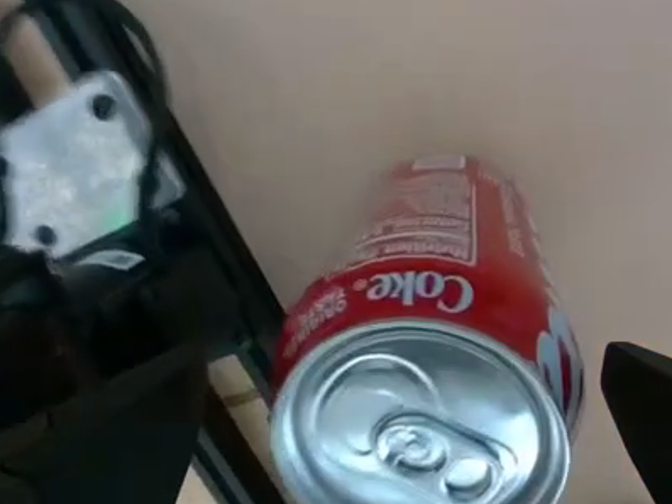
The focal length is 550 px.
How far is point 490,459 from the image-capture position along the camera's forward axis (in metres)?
0.103

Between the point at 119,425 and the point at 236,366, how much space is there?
163 millimetres

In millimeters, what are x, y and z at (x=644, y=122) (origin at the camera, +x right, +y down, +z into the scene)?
(106, -45, 186)

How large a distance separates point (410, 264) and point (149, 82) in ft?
0.455

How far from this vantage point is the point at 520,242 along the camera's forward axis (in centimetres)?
14.0

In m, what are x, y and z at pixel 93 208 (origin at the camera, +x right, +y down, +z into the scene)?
(-0.088, -0.015, 0.201)

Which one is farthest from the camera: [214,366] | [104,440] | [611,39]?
[214,366]

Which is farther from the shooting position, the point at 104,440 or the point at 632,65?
the point at 632,65

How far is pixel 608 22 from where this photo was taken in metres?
0.179

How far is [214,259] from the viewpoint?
0.206m

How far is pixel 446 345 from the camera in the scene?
10.0 cm

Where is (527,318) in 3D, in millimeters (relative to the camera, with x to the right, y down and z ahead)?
(38, 13, 106)

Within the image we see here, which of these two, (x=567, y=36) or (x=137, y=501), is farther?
(x=567, y=36)

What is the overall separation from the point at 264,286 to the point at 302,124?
0.217 feet

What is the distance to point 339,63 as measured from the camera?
196 millimetres

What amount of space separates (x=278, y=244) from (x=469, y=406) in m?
0.132

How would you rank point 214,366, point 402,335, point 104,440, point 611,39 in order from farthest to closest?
point 214,366 → point 611,39 → point 402,335 → point 104,440

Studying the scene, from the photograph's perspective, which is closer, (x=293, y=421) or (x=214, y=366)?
(x=293, y=421)

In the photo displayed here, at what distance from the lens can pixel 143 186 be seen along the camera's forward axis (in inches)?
7.70

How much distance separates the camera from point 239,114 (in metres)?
0.207

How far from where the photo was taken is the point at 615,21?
0.585 ft

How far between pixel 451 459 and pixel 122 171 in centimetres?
15.1

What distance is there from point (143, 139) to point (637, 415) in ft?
0.562
